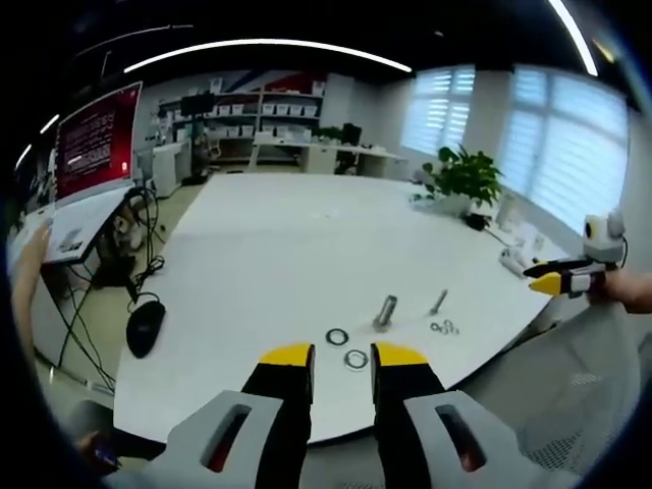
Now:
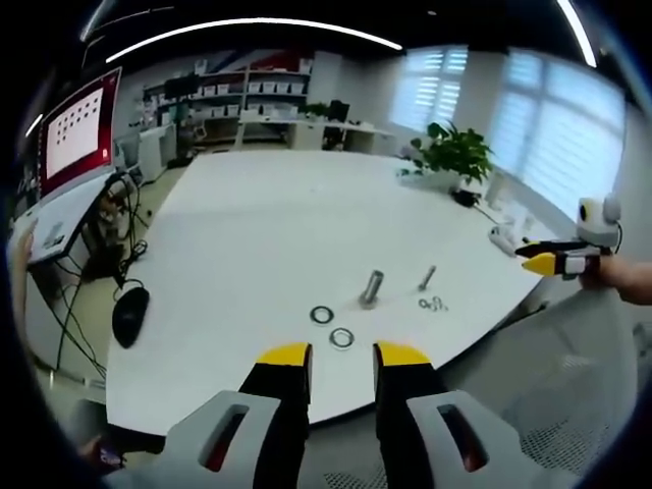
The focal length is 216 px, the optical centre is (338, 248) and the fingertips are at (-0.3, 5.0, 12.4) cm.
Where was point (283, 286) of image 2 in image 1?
[299, 308]
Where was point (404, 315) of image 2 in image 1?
[417, 338]
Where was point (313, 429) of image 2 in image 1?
[327, 445]
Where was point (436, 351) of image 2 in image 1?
[446, 373]
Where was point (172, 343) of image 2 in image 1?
[186, 356]
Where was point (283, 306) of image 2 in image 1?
[299, 326]
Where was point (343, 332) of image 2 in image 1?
[357, 354]
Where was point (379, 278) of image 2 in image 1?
[393, 302]
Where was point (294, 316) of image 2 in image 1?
[309, 335]
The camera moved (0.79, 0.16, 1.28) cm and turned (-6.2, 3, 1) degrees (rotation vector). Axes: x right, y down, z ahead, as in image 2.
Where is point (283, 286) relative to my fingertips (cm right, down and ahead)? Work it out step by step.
Match in image 1: (299, 308)
Lens distortion: small
Without the rotation = (299, 308) rotated by (6.2, -3, -1) degrees = (289, 285)
Parallax in x = 289 - 283 = 6 px, too small to triangulate
Depth ≈ 34.9 cm
Right of the camera ≈ -9.2 cm
Down from the camera ≈ 6.5 cm
Offset = (right, down, depth) - fingertips = (-9.2, 6.5, 34.9) - (-0.3, 5.0, 12.4) = (-8.9, 1.5, 22.5) cm
Between the fingers? no
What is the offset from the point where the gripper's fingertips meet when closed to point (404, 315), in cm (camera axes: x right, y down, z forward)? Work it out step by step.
Match in image 1: (417, 338)
Lens distortion: too large to triangulate
Depth ≈ 34.1 cm
Right of the camera ≈ 11.2 cm
Down from the camera ≈ 11.3 cm
Offset = (right, down, depth) - fingertips = (11.2, 11.3, 34.1) - (-0.3, 5.0, 12.4) = (11.5, 6.3, 21.7) cm
Between the fingers? no
